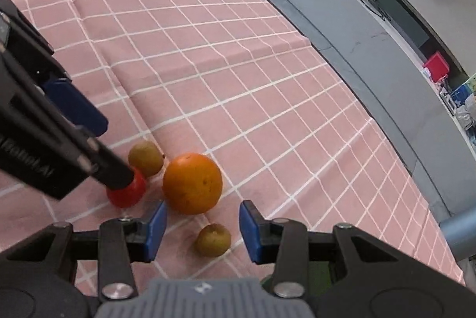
Operator: How wide is the small brown fruit, so I know how far to open the claw, in centimetres?
Robot: About 2.7 cm across.
